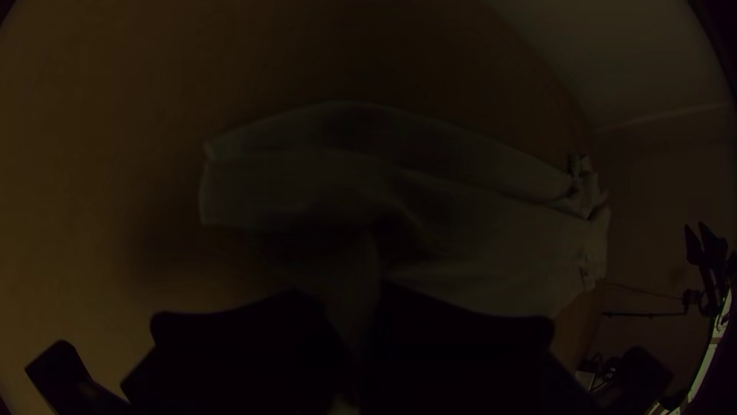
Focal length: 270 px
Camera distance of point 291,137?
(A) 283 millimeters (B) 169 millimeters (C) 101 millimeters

C

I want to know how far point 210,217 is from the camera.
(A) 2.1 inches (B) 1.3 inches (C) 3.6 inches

C

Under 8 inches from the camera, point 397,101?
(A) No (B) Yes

B

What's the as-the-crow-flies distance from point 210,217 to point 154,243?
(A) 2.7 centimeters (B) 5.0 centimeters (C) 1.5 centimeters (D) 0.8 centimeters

A

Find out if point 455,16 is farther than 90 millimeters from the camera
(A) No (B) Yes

B

